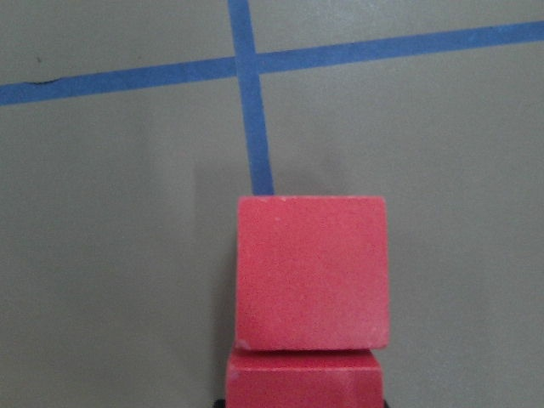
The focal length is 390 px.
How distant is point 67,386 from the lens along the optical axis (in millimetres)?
176

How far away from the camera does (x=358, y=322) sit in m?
0.13

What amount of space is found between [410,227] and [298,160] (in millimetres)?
61

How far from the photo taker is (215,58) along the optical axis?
19.1cm

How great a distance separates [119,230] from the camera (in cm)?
18.3

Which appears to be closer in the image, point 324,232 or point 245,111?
point 324,232

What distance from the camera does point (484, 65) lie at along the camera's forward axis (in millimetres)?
192

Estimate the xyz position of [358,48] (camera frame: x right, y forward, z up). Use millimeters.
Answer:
(42, 192, 76)

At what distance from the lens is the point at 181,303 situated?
0.591 feet

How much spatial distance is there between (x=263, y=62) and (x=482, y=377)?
0.18m

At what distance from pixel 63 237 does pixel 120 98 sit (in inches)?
2.78

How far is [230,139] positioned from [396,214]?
0.281 ft

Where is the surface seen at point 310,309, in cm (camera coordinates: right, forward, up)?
(1.3, 13.5, -3.6)

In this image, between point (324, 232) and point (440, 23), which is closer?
point (324, 232)

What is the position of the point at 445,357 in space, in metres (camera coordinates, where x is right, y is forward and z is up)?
(0.079, 0.180, -0.069)

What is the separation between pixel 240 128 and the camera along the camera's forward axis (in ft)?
0.62

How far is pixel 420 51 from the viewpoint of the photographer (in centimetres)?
19.3

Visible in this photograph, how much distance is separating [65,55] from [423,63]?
0.569 feet

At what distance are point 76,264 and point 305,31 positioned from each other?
155mm

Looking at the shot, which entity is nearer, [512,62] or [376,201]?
[376,201]

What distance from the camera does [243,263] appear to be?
13.7 centimetres
